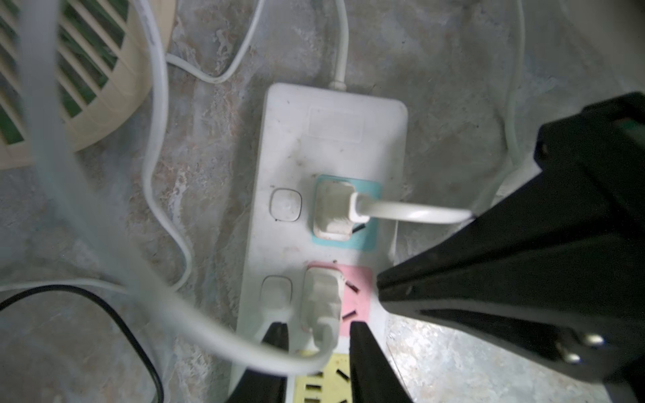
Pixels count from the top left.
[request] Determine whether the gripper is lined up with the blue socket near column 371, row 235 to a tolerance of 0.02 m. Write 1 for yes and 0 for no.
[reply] 0
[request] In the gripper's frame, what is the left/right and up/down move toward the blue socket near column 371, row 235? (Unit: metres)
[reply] 0.027 right, 0.022 up
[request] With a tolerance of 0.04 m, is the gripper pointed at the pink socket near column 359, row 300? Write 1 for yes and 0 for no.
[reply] 1
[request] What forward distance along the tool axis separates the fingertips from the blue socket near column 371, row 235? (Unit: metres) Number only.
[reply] 0.034
